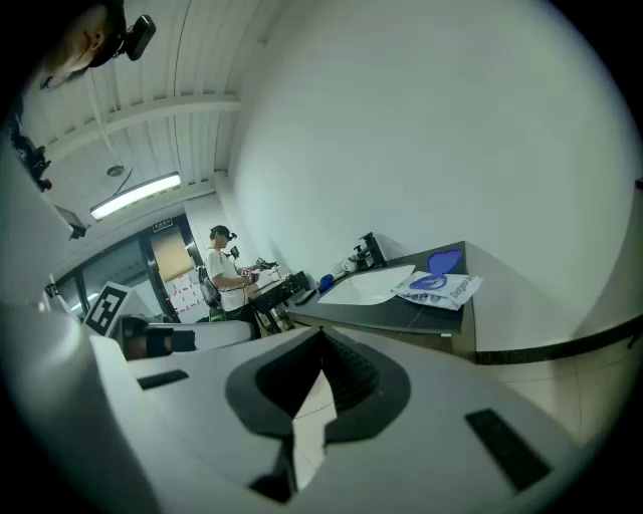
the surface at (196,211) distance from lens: 2.2 m.
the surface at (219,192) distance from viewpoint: 2.3 m.
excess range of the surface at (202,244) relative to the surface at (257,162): 0.8 m.
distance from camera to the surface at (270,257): 2.0 m.
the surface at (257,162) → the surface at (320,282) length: 1.5 m.
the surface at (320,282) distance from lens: 0.9 m.
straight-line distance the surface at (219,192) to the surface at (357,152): 2.6 m.
